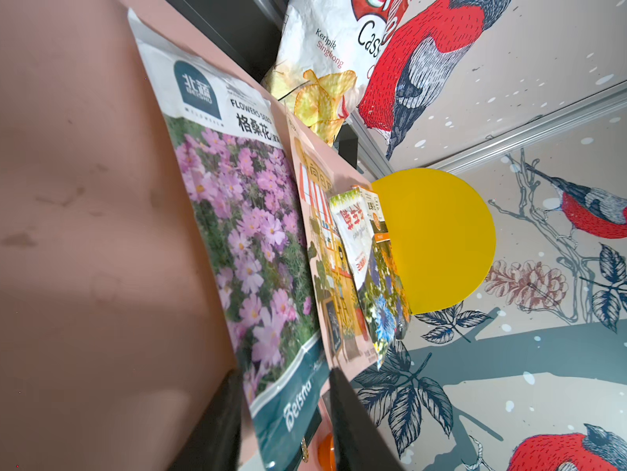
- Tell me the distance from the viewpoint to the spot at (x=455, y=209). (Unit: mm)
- Depth: 389 millimeters.
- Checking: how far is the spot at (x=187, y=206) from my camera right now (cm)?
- Approximately 10.1 centimeters.
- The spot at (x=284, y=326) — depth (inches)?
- About 4.6 inches from the camera.
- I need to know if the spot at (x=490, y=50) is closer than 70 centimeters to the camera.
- Yes.
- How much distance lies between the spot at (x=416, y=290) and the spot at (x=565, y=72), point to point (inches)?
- Straight line: 20.2 inches.
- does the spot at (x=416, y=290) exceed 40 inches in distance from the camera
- No.
